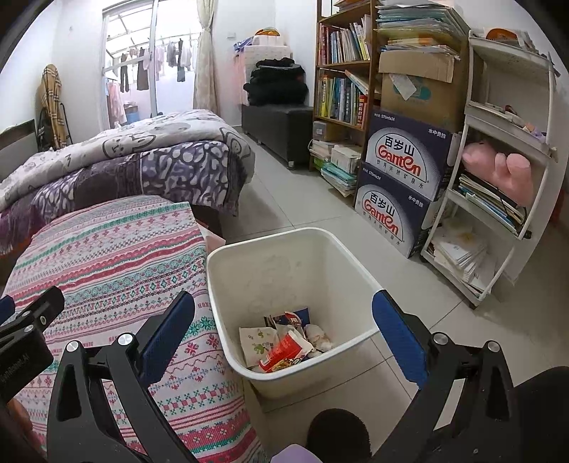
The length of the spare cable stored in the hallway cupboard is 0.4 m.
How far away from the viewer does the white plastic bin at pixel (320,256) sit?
16.0 inches
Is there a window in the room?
Yes, there is.
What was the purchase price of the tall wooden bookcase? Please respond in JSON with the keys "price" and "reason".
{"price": null, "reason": "The price cannot be determined from the photo."}
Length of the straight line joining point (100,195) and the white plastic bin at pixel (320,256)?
25.5 inches
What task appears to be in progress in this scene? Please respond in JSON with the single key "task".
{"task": "picking up or placing small items in a container with a gripper"}
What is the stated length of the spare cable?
The stated length of the spare cable is 0.4 m.
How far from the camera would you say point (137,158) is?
20.7 inches
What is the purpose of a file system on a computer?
A file system organises how data is stored on and retrieved from a storage device.
